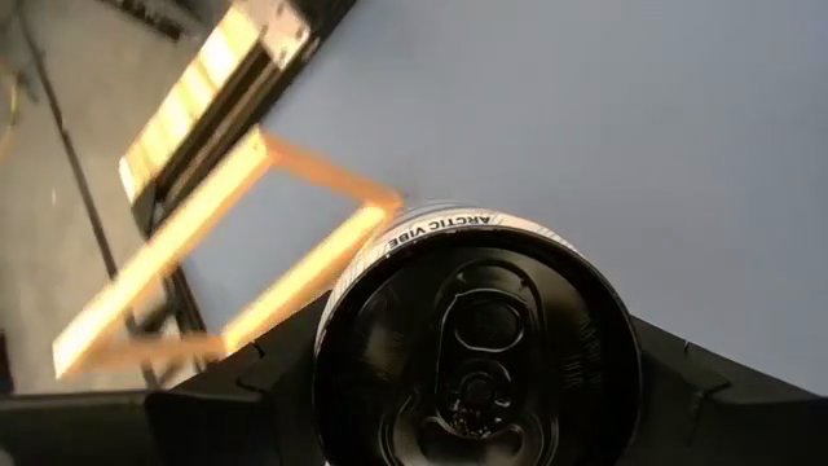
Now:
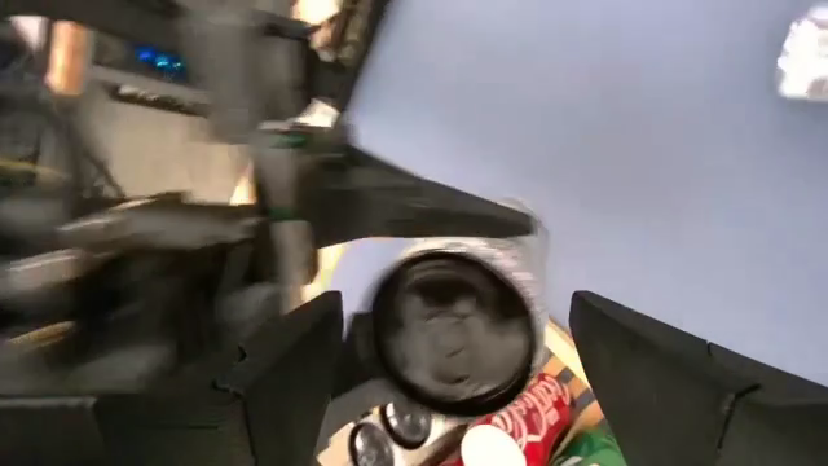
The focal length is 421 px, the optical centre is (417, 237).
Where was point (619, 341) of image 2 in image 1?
on the gripper
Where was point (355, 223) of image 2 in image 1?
moved
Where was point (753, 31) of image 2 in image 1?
out of view
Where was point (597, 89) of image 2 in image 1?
[636, 91]
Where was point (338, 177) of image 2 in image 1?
moved
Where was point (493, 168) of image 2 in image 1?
[483, 150]
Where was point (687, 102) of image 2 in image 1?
[743, 134]
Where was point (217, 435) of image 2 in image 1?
on the gripper
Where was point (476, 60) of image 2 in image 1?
[502, 21]
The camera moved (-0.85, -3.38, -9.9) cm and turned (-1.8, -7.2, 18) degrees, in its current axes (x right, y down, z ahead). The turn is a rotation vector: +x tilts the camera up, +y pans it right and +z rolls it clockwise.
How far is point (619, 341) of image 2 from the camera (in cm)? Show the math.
Match in image 1: it moves with the camera, so can't triangulate
Estimated depth ≈ 8.4 cm
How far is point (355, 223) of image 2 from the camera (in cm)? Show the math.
Match in image 1: it moved, so can't triangulate
Estimated depth ≈ 13.4 cm
